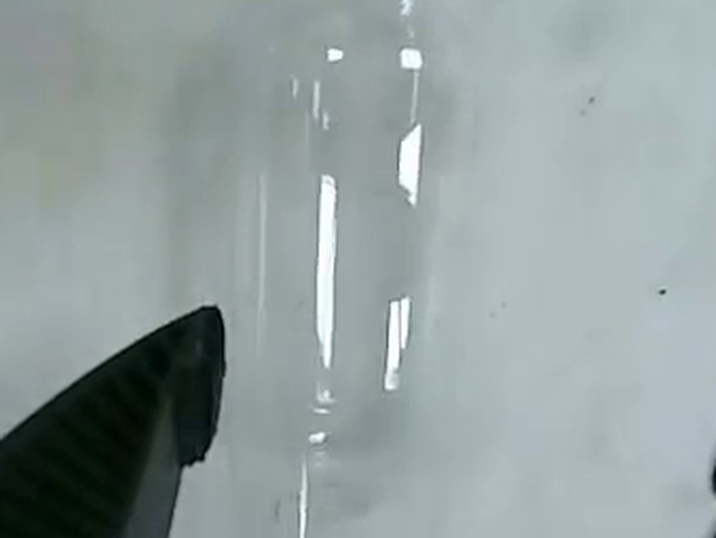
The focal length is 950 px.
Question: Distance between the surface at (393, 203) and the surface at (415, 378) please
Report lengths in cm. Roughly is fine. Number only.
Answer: 4

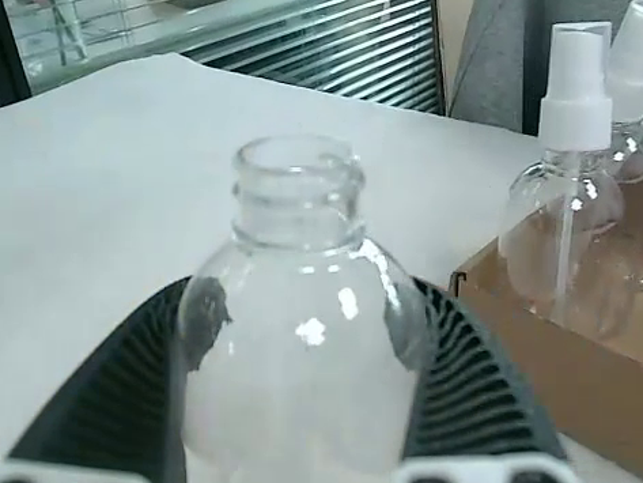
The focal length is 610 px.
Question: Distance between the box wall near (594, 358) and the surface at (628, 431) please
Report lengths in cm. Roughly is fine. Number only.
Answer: 3

